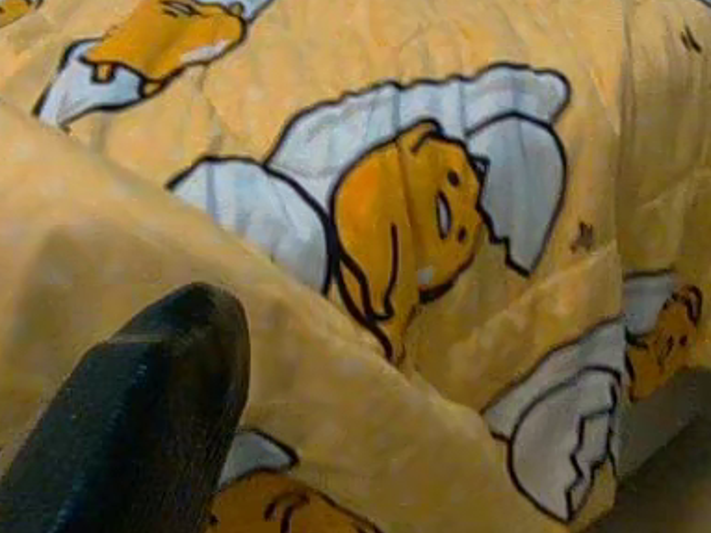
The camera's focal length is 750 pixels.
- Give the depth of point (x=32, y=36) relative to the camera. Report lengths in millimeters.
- 611 millimeters
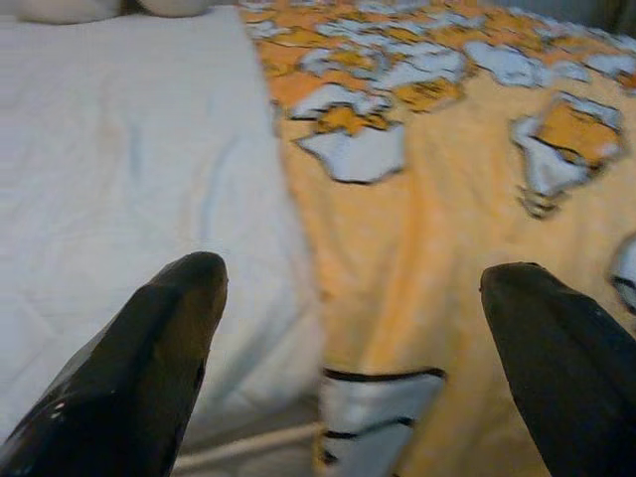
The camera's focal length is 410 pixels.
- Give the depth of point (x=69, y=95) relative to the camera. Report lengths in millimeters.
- 626 millimeters
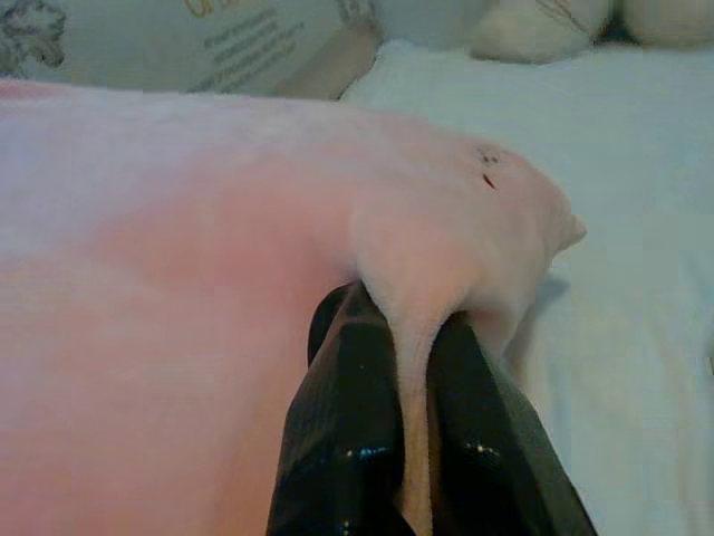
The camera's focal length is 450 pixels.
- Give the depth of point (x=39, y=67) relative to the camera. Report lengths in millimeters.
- 405 millimeters
